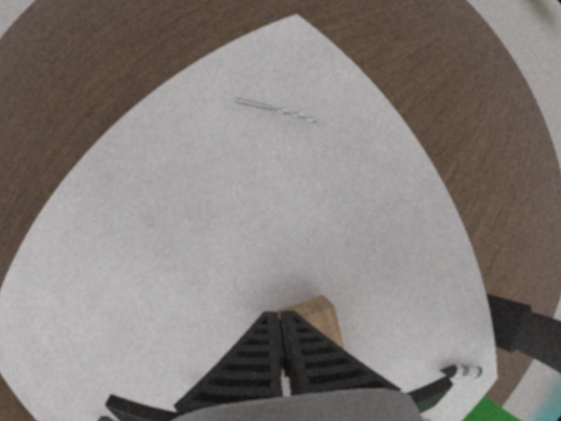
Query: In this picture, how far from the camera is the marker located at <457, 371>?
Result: 6.2 in
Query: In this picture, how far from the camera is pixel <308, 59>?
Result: 6.4 in
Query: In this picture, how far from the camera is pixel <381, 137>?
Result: 6.6 in
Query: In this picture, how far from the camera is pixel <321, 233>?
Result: 6.2 in
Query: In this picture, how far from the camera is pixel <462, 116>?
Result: 41.6 in
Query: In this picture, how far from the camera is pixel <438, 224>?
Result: 6.8 in
